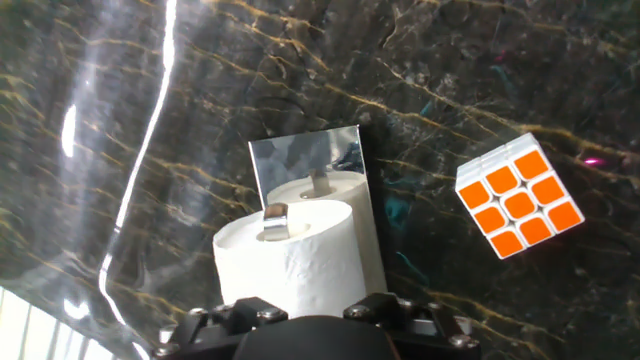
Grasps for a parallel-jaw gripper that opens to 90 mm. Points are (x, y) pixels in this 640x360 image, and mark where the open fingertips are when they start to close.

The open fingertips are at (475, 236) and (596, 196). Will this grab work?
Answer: Yes

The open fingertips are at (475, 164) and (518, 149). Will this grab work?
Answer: No

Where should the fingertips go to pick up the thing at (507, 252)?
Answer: [[463, 215], [574, 159]]

